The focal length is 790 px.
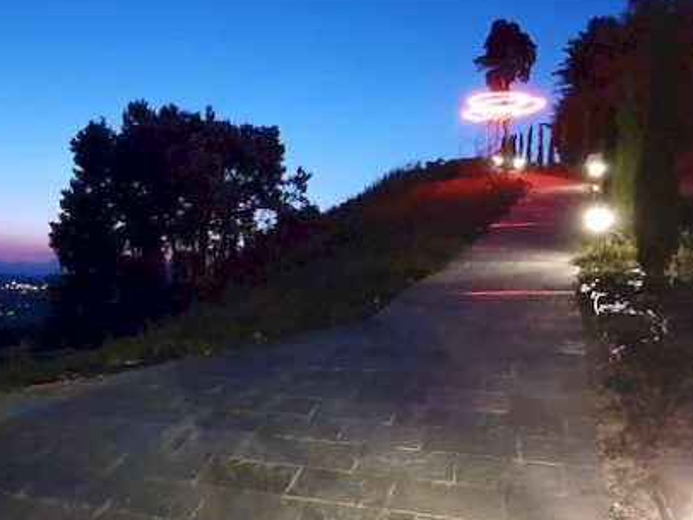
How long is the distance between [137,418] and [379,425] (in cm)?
200

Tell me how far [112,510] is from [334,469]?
4.99 ft

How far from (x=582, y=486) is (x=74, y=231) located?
23726mm

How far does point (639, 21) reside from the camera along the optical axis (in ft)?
92.2

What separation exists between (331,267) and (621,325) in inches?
340

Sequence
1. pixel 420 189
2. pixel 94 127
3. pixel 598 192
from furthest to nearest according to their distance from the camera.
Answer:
pixel 420 189, pixel 94 127, pixel 598 192

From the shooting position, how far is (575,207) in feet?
76.0

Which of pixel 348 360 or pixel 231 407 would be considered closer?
pixel 231 407

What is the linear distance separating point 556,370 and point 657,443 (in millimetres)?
2001

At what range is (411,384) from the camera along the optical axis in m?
7.44

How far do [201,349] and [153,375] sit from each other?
3.98 ft

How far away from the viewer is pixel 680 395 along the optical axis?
647 centimetres

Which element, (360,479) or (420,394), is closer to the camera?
(360,479)

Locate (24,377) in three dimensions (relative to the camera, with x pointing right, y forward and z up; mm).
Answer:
(-3424, 7855, -1252)

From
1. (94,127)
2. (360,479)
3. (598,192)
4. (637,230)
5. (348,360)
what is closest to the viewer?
(360,479)

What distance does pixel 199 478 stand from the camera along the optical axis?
527cm

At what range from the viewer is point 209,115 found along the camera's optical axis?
1170 inches

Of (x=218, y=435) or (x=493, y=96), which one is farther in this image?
(x=493, y=96)

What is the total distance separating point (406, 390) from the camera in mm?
7235

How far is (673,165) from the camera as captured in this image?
44.6 ft

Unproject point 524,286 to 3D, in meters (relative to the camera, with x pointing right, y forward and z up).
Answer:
(2.42, 12.19, -0.38)

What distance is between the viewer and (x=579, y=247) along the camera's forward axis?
1615cm

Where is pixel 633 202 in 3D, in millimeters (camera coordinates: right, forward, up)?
(4486, 14142, 947)
